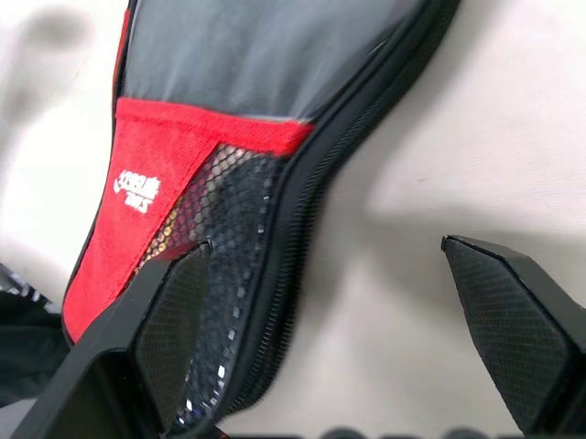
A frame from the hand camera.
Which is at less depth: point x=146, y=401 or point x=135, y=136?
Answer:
point x=146, y=401
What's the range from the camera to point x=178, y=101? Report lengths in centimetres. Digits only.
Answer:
16.4
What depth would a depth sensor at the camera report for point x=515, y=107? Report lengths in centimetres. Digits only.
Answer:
10.3
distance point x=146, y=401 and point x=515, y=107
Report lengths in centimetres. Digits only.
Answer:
11.8
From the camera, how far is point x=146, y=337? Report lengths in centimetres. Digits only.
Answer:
6.3
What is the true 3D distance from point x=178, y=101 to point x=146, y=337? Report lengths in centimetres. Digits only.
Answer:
12.8
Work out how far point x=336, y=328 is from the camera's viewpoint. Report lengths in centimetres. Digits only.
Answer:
12.4
